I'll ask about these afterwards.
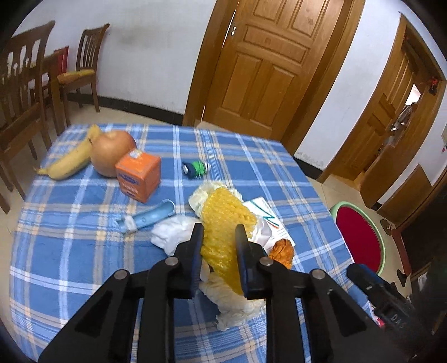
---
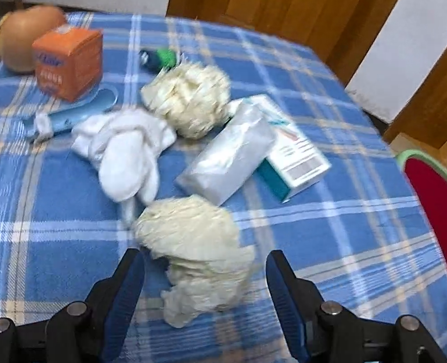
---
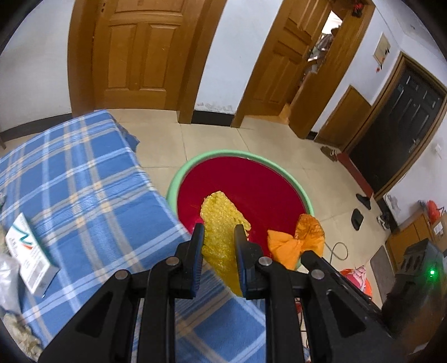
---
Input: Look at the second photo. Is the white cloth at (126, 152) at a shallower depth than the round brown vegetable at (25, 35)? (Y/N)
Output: Y
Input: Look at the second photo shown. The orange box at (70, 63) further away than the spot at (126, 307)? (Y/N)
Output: Y
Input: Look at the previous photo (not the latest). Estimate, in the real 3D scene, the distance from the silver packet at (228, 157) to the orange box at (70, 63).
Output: Somewhere around 136 mm.
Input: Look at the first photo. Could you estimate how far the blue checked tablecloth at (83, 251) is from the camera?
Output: About 136 mm.
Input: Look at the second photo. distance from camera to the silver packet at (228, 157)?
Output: Estimated at 157 mm.
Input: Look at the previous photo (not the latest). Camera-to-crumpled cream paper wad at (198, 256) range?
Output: Somewhere near 117 mm.
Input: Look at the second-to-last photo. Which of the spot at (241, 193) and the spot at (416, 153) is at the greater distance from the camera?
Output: Probably the spot at (416, 153).
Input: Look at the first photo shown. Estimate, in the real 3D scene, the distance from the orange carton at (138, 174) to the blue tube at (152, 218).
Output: Somewhere around 56 mm.
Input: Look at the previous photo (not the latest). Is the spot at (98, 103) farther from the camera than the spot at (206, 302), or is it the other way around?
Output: It's the spot at (98, 103).
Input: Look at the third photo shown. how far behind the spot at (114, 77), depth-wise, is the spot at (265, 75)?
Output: By about 426 mm.
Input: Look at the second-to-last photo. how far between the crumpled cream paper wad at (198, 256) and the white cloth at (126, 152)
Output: Best guess: 62 mm.
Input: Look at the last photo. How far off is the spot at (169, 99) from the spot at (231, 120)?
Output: Roughly 560 mm in a straight line.
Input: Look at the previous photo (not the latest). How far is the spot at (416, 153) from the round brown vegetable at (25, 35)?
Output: Straight line: 511 mm.
